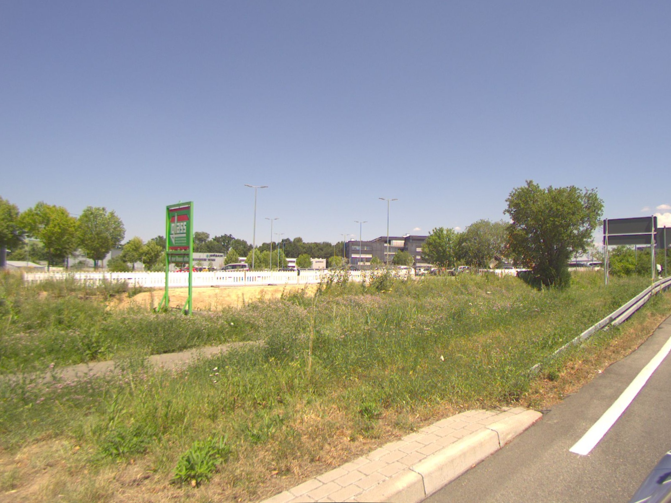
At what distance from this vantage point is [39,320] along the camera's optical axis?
9.62m

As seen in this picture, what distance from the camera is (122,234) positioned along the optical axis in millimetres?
71532

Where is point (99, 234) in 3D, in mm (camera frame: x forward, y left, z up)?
(66763, 37221, 2497)

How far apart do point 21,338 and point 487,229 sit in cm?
6148

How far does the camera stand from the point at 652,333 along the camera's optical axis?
26.8 ft

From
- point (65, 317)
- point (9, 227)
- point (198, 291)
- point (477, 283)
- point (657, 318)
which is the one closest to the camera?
point (65, 317)

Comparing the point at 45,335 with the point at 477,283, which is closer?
the point at 45,335

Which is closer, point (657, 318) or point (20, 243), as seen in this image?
point (657, 318)

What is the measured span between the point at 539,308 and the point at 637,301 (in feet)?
7.43

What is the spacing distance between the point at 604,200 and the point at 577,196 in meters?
3.46

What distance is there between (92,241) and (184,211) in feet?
216

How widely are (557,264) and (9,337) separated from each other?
105 ft

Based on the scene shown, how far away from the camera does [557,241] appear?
28.5 metres

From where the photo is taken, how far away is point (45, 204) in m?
56.2

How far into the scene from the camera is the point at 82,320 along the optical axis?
969 centimetres

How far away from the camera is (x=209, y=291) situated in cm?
2694

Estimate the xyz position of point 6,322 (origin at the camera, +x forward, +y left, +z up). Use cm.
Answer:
(859, 663, -139)

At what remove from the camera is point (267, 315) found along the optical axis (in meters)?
12.5

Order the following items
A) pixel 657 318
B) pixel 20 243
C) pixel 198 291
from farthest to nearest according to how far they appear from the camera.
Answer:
pixel 20 243 > pixel 198 291 > pixel 657 318

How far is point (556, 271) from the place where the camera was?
30.4m

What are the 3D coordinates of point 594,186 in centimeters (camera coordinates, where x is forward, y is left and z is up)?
(3019, -1911, 463)

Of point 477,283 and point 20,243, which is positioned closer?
point 477,283

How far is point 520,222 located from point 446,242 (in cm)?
4413
